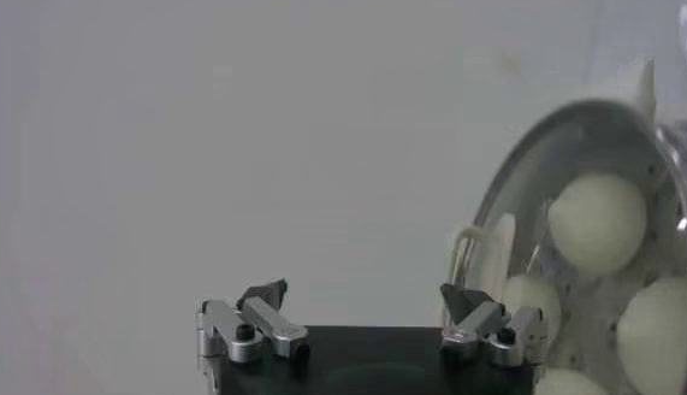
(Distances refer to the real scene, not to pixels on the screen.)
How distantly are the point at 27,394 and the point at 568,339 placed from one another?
0.73 m

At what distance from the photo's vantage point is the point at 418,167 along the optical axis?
629 mm

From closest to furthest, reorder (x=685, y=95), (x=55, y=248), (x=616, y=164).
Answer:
1. (x=616, y=164)
2. (x=685, y=95)
3. (x=55, y=248)

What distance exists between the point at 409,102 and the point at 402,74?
4.9 cm

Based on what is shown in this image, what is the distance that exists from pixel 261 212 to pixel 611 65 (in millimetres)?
633

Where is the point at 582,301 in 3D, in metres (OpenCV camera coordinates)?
(0.200, 0.087, 0.326)

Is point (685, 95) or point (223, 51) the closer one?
point (685, 95)

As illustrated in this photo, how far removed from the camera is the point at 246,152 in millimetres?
624

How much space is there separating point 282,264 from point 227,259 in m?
0.08

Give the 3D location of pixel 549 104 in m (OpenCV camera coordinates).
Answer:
(0.342, -0.155, 0.646)

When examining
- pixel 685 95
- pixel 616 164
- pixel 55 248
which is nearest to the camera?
pixel 616 164

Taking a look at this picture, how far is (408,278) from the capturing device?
0.62 metres

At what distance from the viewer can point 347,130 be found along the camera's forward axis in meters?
0.63

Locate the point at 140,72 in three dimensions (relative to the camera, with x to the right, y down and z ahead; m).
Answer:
(-0.324, -0.198, 0.628)

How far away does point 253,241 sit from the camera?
0.62m

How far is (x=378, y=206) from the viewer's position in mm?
627

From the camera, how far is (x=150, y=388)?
1.970ft

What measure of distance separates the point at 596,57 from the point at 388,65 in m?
0.36

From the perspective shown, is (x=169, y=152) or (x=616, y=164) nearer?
(x=616, y=164)

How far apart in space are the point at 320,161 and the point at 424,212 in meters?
0.18

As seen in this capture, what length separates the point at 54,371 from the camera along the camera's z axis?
0.60m

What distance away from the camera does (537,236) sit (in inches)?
14.73

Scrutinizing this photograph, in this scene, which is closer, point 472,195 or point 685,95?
point 685,95
